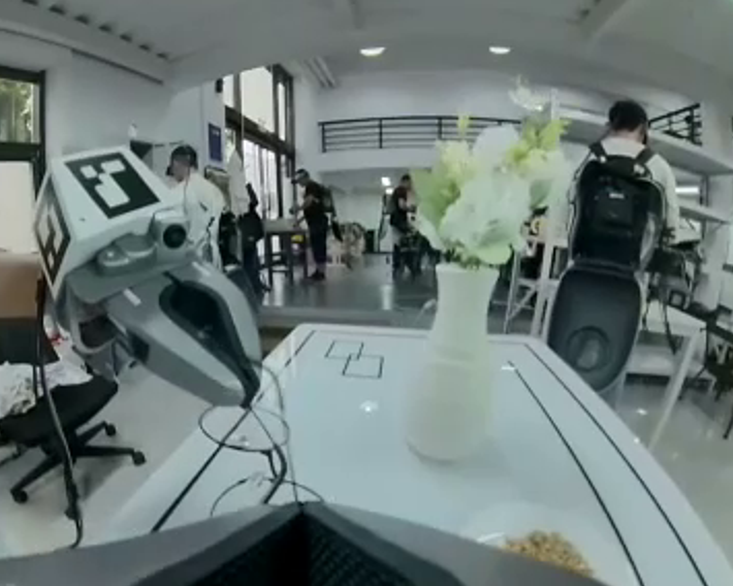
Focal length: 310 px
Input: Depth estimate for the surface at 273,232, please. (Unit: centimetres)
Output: ~415.9 centimetres.
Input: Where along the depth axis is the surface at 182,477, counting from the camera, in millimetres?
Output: ~259 millimetres.
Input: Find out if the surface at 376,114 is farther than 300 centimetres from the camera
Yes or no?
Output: Yes.
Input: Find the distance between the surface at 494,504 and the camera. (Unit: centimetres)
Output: ~25.8 centimetres.
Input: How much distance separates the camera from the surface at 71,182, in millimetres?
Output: ~135 millimetres.
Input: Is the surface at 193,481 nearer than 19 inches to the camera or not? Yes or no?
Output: Yes.
